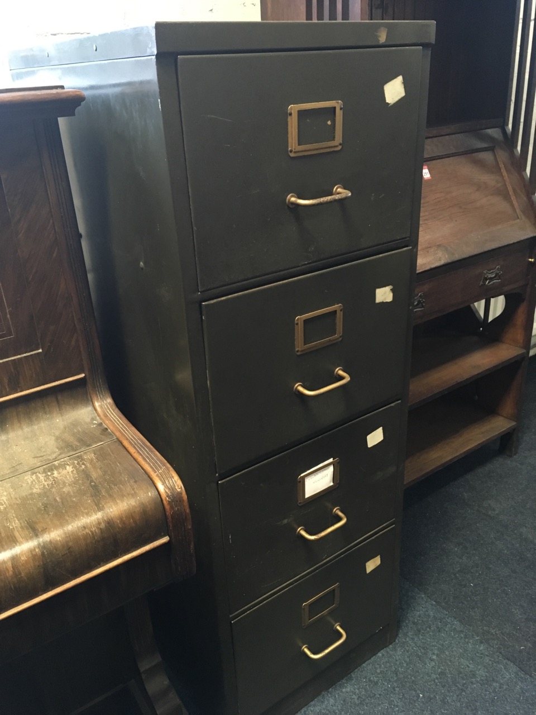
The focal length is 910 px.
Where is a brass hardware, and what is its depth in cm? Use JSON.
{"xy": [321, 199], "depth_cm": 148.7}
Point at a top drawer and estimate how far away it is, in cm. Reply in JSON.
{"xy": [272, 174], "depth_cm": 144.8}
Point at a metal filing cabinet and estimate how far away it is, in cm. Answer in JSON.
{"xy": [261, 322], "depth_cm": 152.2}
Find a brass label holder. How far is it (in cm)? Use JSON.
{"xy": [319, 145], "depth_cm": 147.6}
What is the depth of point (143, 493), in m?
1.404
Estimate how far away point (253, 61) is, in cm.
137.2
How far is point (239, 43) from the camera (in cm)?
134.8
